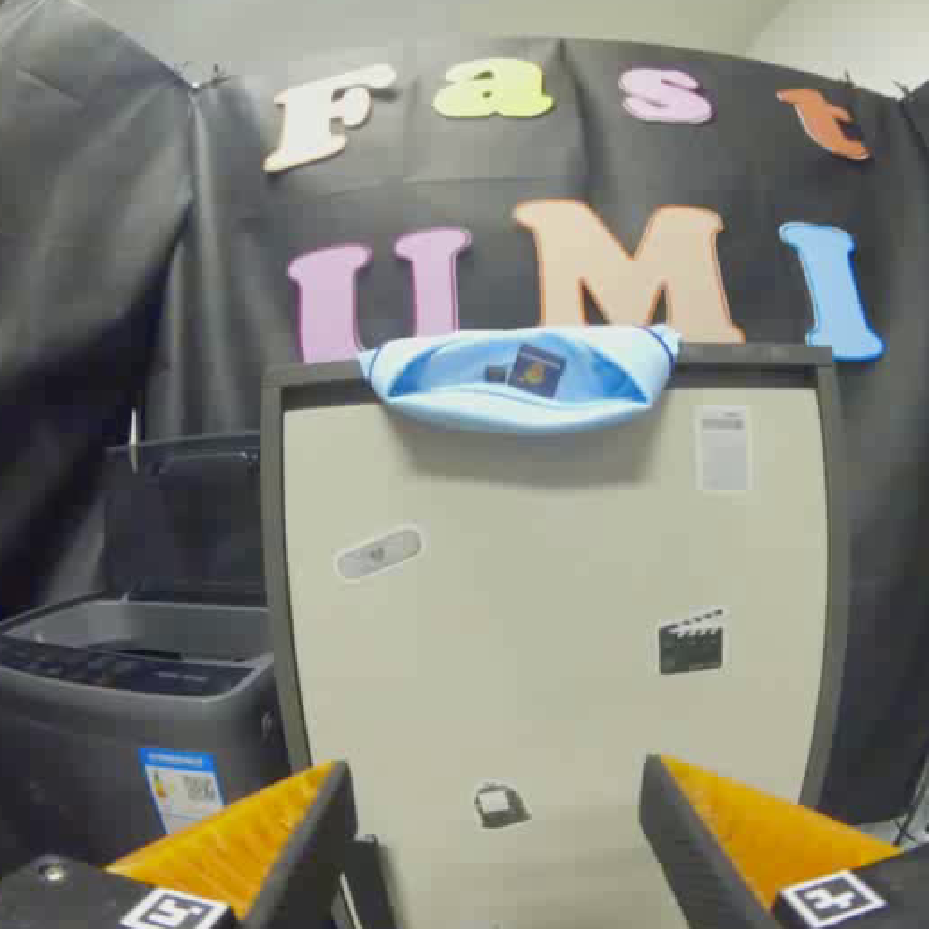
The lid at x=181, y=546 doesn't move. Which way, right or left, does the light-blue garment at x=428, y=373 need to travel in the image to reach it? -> left
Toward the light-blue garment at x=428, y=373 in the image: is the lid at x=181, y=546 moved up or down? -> up
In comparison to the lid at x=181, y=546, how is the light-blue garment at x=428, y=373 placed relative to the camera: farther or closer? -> closer
